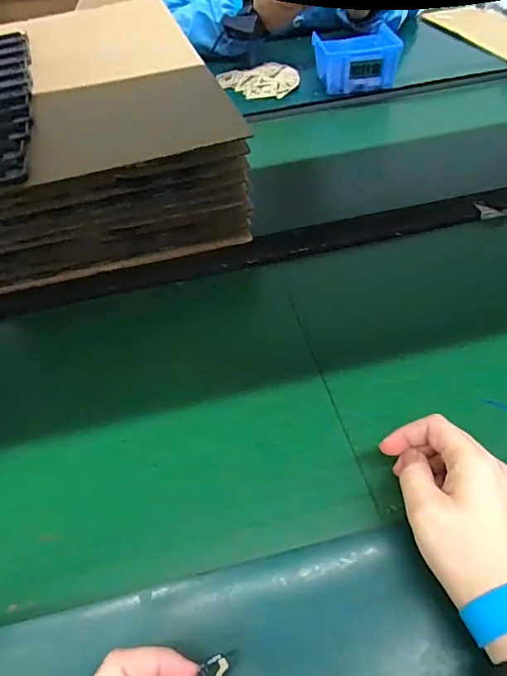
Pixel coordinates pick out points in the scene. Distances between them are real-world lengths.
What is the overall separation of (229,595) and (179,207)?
1.218 feet

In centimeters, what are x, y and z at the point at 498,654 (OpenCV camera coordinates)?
(12.9, 16.7, 24.9)

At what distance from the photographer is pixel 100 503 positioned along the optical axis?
0.363 metres

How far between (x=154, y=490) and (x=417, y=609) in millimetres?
204

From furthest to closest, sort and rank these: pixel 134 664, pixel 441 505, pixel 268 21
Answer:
pixel 268 21 > pixel 441 505 > pixel 134 664

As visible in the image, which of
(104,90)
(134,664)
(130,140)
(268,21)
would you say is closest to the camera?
(134,664)

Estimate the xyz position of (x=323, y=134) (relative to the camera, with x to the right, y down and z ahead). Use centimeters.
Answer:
(12.9, -37.4, 86.9)

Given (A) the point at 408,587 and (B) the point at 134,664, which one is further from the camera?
(A) the point at 408,587

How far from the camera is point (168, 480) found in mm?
381

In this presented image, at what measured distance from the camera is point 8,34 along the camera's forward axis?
0.706m

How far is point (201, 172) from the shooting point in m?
0.483

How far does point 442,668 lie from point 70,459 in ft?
0.982

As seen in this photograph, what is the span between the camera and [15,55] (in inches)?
25.87

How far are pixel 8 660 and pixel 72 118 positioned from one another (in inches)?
19.75

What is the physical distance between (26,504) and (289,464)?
20.6cm

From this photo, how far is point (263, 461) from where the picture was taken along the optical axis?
15.36 inches

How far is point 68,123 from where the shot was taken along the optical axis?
1.693 ft

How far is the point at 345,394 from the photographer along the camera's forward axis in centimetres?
41.5

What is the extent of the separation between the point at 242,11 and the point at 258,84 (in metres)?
0.153

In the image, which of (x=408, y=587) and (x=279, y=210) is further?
(x=279, y=210)

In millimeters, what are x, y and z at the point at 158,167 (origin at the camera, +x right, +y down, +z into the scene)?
(-93, -167, 462)

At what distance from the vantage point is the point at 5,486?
1.228 ft

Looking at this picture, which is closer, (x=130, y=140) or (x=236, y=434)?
(x=236, y=434)
